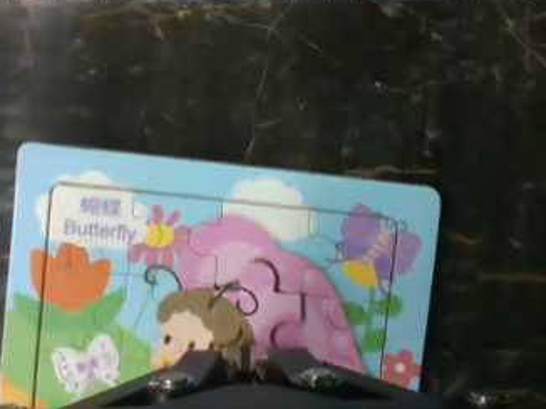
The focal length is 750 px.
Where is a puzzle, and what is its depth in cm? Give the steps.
Position in the image: (181, 255)
Opposite edges: (10, 274), (426, 313)
Apparent size = √((426 − 10)² + (313 − 274)²) = 418 px
Actual size ≈ 14.7 cm
Distance from the camera = focal length × actual size ÷ apparent size = 750 × 14.7 ÷ 418 = 26.4 cm
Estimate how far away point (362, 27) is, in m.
0.258
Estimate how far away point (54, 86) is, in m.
0.267
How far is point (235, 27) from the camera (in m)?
0.261
